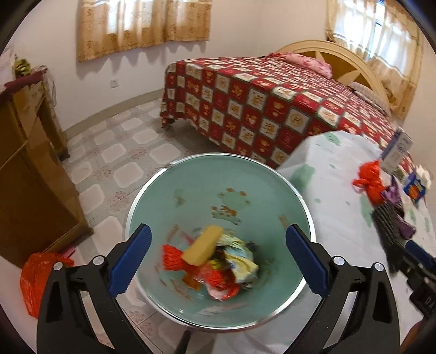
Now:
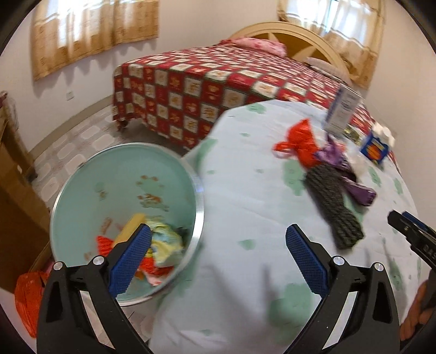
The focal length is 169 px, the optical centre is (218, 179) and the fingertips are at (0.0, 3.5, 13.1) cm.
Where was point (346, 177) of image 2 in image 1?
[399, 215]
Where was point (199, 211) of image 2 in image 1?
[313, 236]
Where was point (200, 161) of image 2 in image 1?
[304, 187]
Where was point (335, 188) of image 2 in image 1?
[394, 224]
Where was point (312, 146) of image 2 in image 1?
[379, 185]
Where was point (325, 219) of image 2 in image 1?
[383, 247]
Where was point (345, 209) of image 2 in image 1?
[399, 241]
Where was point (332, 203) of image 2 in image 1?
[392, 236]
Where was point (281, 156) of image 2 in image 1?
[357, 191]
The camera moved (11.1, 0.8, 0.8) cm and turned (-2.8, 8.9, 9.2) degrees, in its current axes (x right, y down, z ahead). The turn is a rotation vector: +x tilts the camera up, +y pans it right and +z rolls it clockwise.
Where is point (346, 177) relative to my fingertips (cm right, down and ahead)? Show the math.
Match in image 1: (399, 215)
Lens distortion: too large to triangulate
Depth by eye: about 21.3 cm
Right of the camera: about 20.6 cm
Down from the camera: about -0.3 cm
From the fingertips = (right, down, depth) - fingertips = (20.6, -0.3, 21.3) - (0.0, 3.5, 13.1) = (20.6, -3.8, 8.2) cm
Would the fingertips close on that exact spot? no
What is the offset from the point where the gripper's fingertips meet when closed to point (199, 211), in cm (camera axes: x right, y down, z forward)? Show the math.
Match in image 1: (313, 236)
Lens distortion: too large to triangulate
Depth by eye: about 17.3 cm
Right of the camera = (x - centre x) * depth / focal length = (199 - 218) * 17.3 / 169 = -1.9 cm
Down from the camera = (y - centre y) * depth / focal length = (211 - 179) * 17.3 / 169 = 3.3 cm
From the fingertips = (right, down, depth) - fingertips = (-1.9, 3.3, 17.3) - (0.0, 3.5, 13.1) = (-1.9, -0.2, 4.2) cm
Would the fingertips close on that exact spot? no
